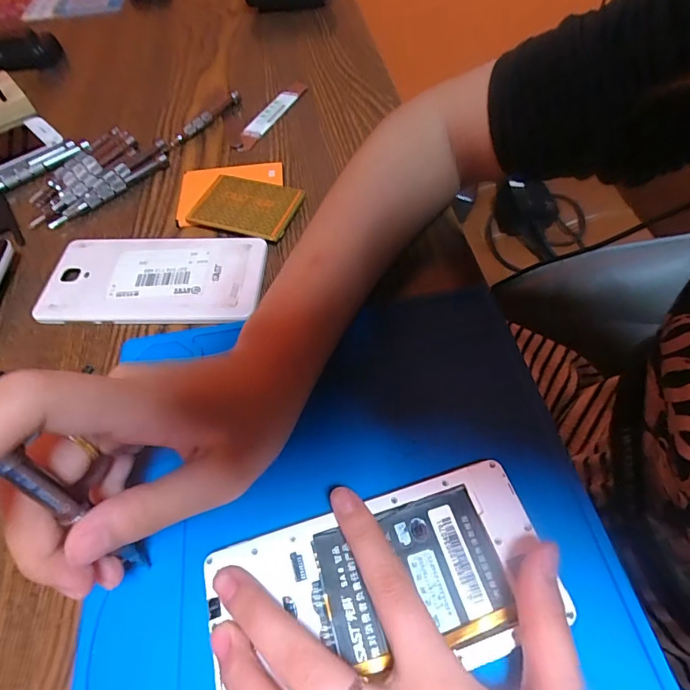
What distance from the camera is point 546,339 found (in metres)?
0.512

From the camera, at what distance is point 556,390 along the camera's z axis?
477 millimetres

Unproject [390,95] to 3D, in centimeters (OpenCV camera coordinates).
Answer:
(4.4, -24.2, 41.2)

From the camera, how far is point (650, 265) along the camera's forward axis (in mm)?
478

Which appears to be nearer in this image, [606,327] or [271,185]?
[271,185]

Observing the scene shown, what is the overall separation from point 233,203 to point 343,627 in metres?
0.276

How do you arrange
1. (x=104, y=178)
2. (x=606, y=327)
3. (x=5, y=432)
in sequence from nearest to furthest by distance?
(x=5, y=432) → (x=104, y=178) → (x=606, y=327)

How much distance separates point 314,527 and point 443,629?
6.5 centimetres

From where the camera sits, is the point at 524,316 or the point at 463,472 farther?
the point at 524,316

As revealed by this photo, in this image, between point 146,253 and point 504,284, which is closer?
point 146,253

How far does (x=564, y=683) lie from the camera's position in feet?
0.468

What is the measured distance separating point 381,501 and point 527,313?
0.420 meters

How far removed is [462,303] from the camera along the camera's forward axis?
0.894ft

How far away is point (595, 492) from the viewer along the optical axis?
379 millimetres

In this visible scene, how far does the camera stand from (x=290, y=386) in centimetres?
20.0

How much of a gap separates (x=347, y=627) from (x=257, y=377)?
109 millimetres

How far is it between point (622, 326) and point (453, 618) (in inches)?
17.82

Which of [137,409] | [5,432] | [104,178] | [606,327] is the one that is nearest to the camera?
[5,432]

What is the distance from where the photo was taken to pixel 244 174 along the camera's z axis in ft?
1.114

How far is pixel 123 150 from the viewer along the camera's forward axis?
14.23 inches

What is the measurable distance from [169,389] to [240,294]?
0.423 feet

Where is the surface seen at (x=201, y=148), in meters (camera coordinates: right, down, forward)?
(-0.126, -0.173, 0.374)

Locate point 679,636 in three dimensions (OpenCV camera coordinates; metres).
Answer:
(0.248, 0.216, 0.315)
